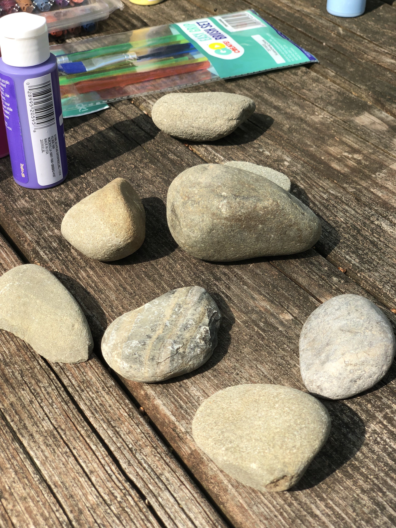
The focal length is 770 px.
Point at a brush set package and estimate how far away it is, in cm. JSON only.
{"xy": [169, 58], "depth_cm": 56.0}
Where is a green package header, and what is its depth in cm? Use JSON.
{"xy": [242, 44], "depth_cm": 57.3}
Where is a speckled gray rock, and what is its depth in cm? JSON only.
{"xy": [237, 215], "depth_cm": 39.4}
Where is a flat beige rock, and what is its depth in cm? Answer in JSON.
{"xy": [262, 433], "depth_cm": 32.8}
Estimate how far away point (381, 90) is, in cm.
54.5
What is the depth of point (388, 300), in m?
0.401
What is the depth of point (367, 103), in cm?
53.6
